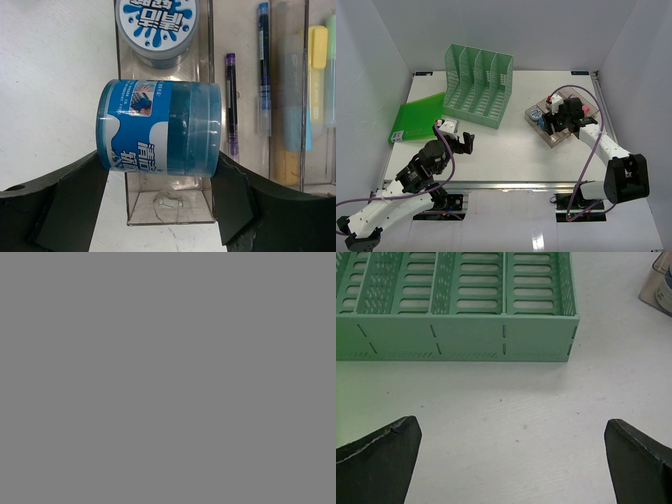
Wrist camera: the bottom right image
### Along the line the hand is pointing, how far ahead of the fingertips does the green file rack at (438, 337) lie? Reply in plain English.
20.9 centimeters in the pointing direction.

### How far sideways must you move the gripper to be aligned with the green file rack at (438, 337)? Reply in plain English.
9.3 centimeters left, approximately.

